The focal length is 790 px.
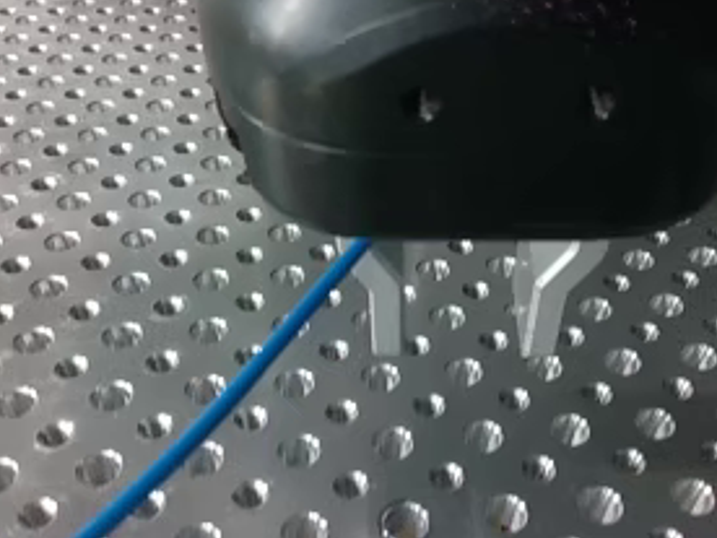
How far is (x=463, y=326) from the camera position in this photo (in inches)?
7.83

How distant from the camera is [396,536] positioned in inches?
5.92

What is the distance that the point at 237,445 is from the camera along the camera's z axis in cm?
16.7

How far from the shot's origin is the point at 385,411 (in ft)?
0.576

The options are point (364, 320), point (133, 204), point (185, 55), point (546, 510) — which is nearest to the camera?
point (546, 510)

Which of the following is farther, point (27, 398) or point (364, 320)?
point (364, 320)

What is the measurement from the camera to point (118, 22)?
0.349 m

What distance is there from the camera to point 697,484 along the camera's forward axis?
161 millimetres

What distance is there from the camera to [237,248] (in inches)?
8.76

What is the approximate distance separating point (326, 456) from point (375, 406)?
0.058 feet

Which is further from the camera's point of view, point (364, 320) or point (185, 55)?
point (185, 55)

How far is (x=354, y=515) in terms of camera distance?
154 millimetres

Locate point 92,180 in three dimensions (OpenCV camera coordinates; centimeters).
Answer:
(-8.1, -2.7, 24.8)

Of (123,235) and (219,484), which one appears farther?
(123,235)

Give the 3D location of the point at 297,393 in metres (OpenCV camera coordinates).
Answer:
(-0.014, 0.029, 0.181)

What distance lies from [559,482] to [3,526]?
0.357 ft

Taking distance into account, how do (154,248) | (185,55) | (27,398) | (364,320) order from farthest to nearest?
(185,55) → (154,248) → (364,320) → (27,398)

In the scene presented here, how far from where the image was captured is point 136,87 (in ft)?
0.982

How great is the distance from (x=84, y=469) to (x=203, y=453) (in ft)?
0.078

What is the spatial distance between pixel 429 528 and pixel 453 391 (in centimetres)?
3.8

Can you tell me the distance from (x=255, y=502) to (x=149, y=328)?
5.8 centimetres

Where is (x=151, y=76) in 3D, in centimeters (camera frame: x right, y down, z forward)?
(-7.7, -7.2, 30.6)

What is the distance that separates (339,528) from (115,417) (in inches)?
2.22
